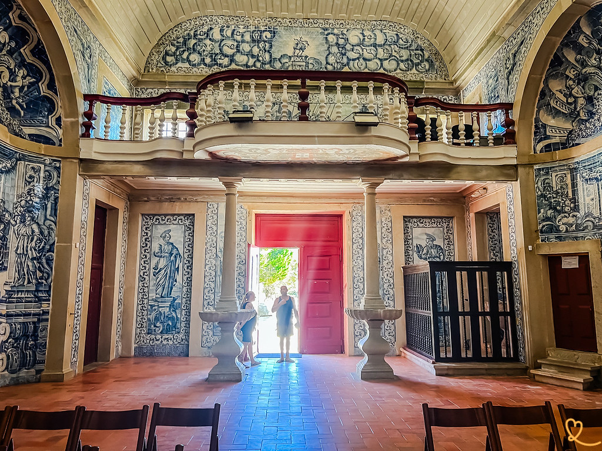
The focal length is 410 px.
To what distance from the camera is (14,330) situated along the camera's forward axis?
6.08 m

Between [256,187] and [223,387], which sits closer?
[223,387]

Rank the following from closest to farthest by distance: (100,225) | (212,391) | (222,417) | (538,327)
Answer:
(222,417)
(212,391)
(538,327)
(100,225)

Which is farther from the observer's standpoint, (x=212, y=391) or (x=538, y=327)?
(x=538, y=327)

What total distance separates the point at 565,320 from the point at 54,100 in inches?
354

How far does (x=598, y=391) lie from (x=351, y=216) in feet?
17.4

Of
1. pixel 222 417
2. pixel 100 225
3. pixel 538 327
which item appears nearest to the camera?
pixel 222 417

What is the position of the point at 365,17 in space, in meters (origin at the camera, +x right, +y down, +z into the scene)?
(1.49, -4.79, 9.45)

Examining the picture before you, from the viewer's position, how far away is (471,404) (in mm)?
4988

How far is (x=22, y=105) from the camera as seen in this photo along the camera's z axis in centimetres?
654

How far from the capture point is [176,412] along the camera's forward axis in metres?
2.59

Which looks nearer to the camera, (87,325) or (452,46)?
(87,325)

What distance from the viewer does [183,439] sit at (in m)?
3.88

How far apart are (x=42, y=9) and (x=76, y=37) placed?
735 mm

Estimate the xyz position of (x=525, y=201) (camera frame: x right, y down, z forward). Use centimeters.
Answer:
(381, -40, 696)

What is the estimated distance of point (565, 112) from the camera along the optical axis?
22.8ft

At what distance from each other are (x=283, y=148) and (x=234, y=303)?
264 centimetres

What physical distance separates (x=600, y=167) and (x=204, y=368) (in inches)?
286

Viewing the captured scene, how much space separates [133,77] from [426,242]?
742 centimetres

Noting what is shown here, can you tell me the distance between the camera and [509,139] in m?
7.12

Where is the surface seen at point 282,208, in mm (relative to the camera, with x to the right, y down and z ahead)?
(-417, -377, 9242)

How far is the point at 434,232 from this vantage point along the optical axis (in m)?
9.23

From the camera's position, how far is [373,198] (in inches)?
283
